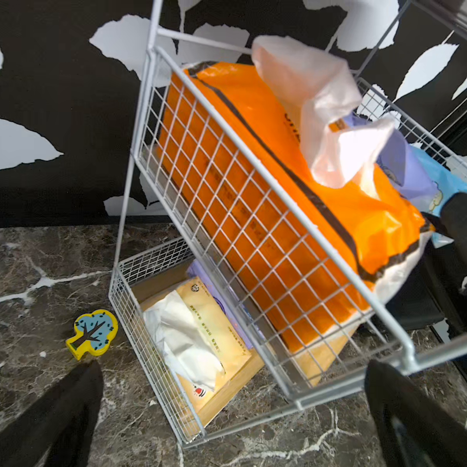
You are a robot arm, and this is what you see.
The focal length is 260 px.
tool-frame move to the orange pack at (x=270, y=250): 0.018 m right, 0.008 m up, 0.068 m forward
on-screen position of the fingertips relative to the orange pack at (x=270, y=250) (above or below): below
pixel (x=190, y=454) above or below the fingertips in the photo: below
